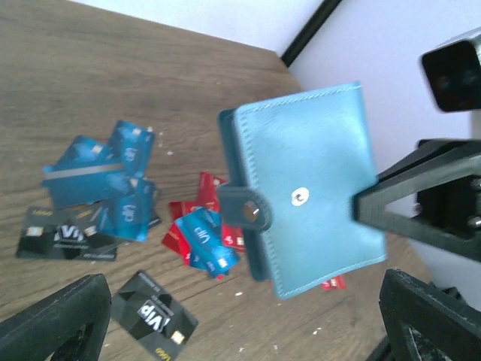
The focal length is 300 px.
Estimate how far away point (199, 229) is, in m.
0.375
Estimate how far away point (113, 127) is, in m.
0.394
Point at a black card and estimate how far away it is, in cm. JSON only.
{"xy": [158, 321], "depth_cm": 29.2}
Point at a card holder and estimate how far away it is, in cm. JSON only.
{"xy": [297, 153], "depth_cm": 14.9}
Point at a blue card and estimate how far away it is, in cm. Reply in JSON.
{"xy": [131, 142], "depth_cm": 39.5}
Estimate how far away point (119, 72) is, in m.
0.461
